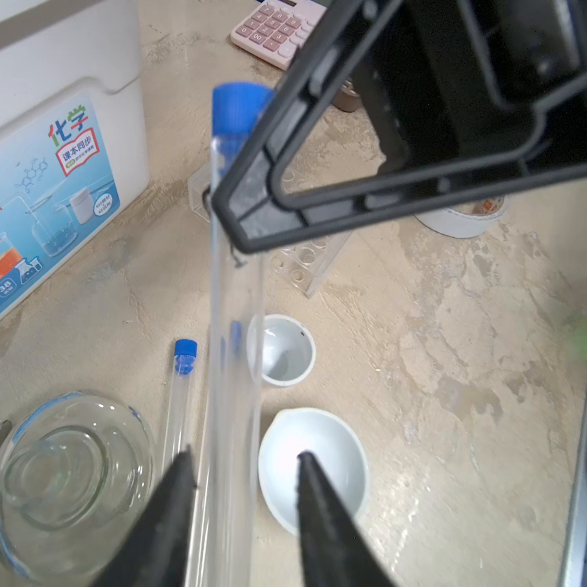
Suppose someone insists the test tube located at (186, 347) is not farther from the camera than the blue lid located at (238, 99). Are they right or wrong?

wrong

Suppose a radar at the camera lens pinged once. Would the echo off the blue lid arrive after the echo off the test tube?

no

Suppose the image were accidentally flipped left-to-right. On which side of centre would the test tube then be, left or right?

right

